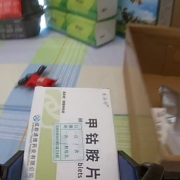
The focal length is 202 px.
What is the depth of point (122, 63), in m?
0.514
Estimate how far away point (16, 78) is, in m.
0.489
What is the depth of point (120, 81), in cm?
45.8
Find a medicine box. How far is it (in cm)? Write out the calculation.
Pixel: (73, 140)
Opposite edges: (24, 150), (116, 150)
Apparent size = 116 - 24 = 92 px
Actual size ≈ 6.2 cm
Distance = focal length × actual size / apparent size = 202 × 6.2 / 92 = 13.6 cm
